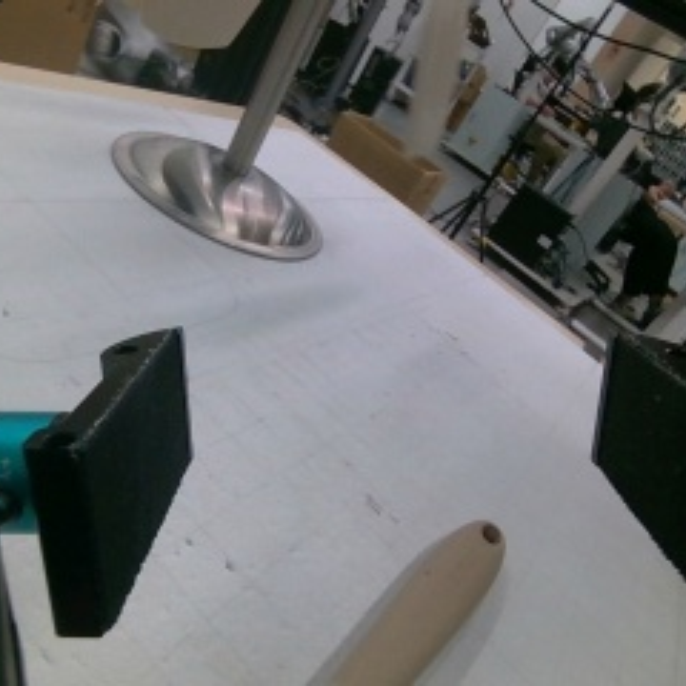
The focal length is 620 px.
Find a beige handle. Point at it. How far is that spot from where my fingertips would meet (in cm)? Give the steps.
Where the fingertips would meet: pixel (387, 383), depth ≈ 11.4 cm
Beige handle: pixel (441, 584), depth ≈ 20.7 cm
Forward = object depth - fingertip depth = 20.7 - 11.4 = 9.3 cm
Right of the fingertips ≈ 2.6 cm
Down from the fingertips ≈ 7.3 cm
Distance = √(forward² + right² + down²) = √(9.3² + 2.6² + 7.3²) = 12.1 cm
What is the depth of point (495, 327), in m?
0.489
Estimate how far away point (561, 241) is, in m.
3.007
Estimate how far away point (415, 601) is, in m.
0.196
